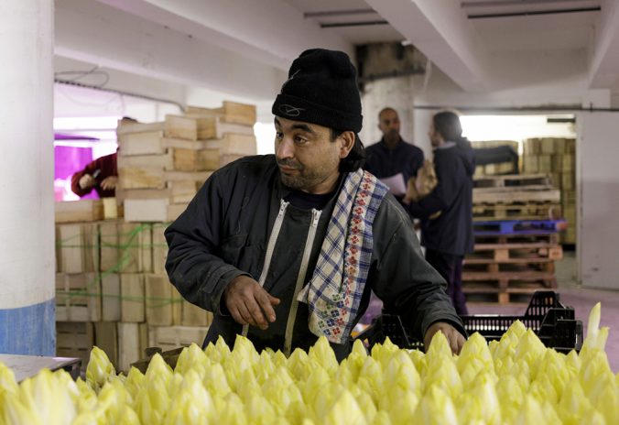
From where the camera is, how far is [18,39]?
3.89 metres

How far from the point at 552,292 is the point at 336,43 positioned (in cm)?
818

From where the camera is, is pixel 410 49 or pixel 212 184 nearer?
pixel 212 184

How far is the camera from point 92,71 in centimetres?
1202

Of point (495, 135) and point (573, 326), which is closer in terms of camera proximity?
point (573, 326)

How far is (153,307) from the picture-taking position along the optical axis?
614cm

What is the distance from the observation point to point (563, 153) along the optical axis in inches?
629

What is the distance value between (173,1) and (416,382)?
17.3ft

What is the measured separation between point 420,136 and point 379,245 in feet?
33.4

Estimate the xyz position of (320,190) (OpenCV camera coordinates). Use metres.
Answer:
(0.04, -0.08, 2.69)

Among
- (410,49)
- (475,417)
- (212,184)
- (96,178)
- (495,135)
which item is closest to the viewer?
(475,417)

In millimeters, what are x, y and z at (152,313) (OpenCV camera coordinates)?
(-1244, 802, 6148)

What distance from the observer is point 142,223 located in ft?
20.6

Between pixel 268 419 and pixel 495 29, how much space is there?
10.5 metres

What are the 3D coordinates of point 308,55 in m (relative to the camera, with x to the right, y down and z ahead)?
(0.00, -0.53, 2.60)

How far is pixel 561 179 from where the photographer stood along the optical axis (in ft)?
52.6

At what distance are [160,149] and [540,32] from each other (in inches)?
286

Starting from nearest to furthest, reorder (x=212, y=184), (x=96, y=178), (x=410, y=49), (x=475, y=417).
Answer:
1. (x=475, y=417)
2. (x=212, y=184)
3. (x=96, y=178)
4. (x=410, y=49)

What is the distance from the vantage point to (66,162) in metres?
14.6

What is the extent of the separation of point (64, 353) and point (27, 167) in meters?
2.94

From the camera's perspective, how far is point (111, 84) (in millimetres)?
12641

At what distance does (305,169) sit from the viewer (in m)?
2.57

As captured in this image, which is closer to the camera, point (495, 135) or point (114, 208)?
point (114, 208)
